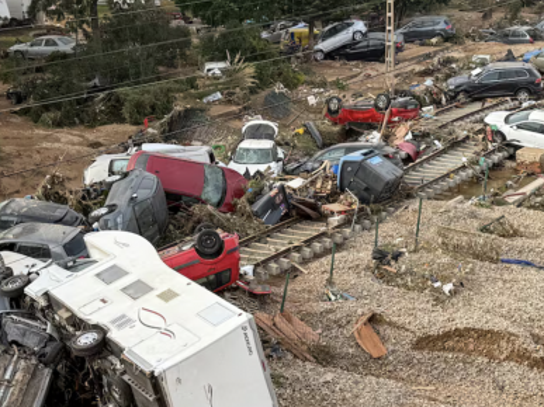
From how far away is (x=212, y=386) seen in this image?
9319 mm

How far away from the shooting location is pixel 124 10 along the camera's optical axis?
35420 millimetres

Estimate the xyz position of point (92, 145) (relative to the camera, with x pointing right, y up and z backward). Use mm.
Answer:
(-6434, 2091, -27476)

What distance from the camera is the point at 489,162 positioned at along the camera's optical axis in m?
23.4

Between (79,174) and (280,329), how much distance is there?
14.2 m

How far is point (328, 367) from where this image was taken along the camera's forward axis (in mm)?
11820

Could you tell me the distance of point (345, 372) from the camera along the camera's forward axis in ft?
37.4

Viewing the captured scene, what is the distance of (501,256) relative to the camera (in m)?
15.9

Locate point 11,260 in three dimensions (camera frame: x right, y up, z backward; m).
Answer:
(-4.61, -1.01, -13.67)

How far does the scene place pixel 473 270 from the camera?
14804mm

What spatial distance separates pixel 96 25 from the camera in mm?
34740

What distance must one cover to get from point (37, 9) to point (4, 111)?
8415mm

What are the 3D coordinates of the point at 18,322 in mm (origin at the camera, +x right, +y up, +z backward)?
(-3595, -1688, -10970)

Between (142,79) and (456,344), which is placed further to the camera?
(142,79)

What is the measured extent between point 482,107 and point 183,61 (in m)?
15.8

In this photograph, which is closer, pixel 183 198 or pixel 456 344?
pixel 456 344

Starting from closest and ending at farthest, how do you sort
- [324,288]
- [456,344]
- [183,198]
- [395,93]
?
[456,344] < [324,288] < [183,198] < [395,93]

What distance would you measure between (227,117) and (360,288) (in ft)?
53.1

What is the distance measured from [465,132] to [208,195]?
1107 cm

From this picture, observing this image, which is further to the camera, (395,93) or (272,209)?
(395,93)

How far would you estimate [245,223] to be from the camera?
17904 millimetres

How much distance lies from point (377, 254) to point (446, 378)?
4.18 metres

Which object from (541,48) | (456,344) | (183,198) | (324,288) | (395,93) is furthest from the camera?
(541,48)
